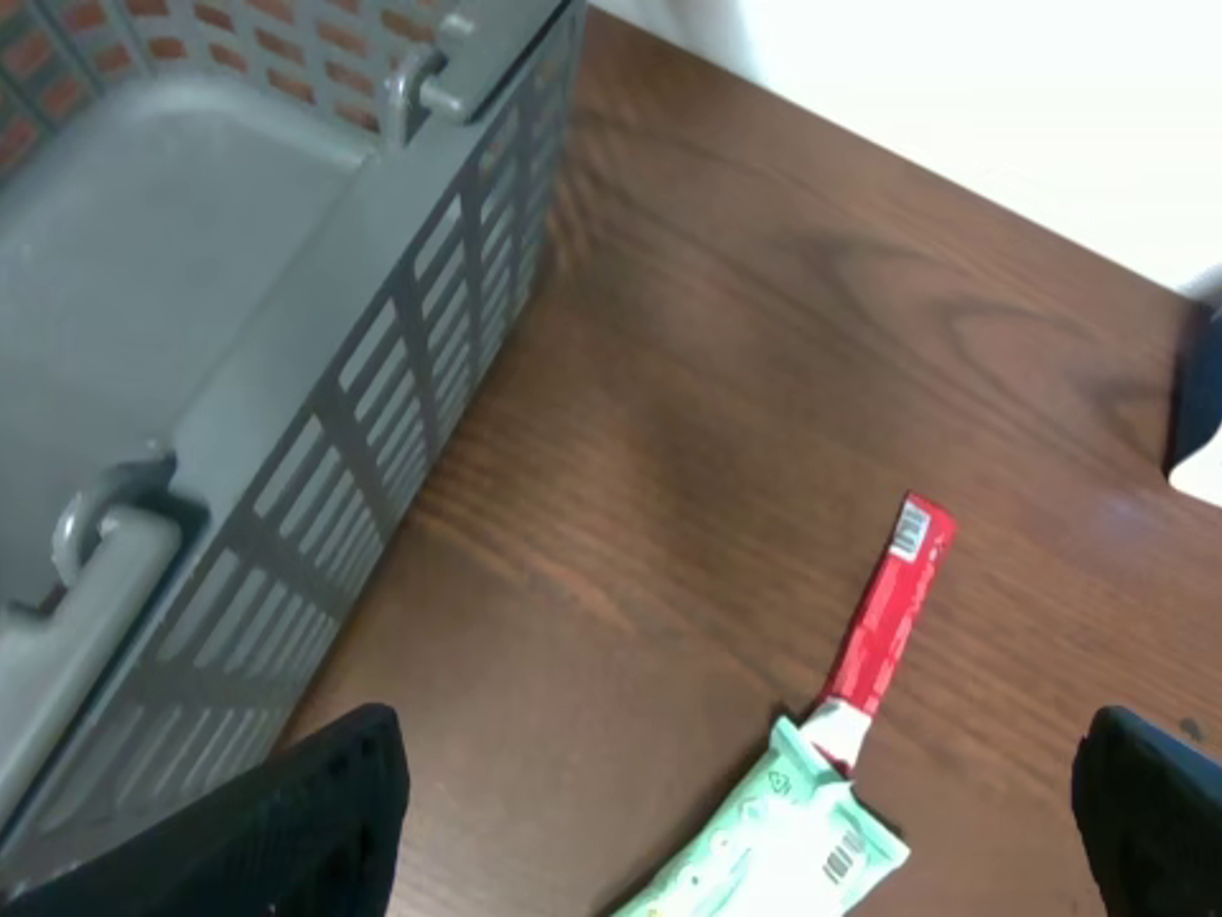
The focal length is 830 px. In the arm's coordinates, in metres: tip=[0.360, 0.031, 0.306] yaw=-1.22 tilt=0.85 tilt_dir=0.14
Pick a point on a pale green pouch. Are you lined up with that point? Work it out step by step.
Pale green pouch: pixel (793, 852)
Spot straight below the gripper: (573, 769)
Error right in the picture ~ 0.097 m
Error up in the picture ~ -0.034 m
Picture right, in the arm's axes = (cos(yaw), sin(yaw)) = (cos(-1.22), sin(-1.22)) = (0.344, -0.939)
Picture up, in the arm's axes = (-sin(yaw), cos(yaw)) = (0.939, 0.344)
Move = error right * picture right + error up * picture up = 0.097 * (0.344, -0.939) + (-0.034) * (0.939, 0.344) = (0.001, -0.103) m
New position = tip + move = (0.360, 0.031) + (0.001, -0.103) = (0.361, -0.072) m
Length of the move = sqrt(0.001**2 + (-0.103)**2) = 0.103 m
Lined up (within 0.02 m)? 0.103 >= 0.02, so no
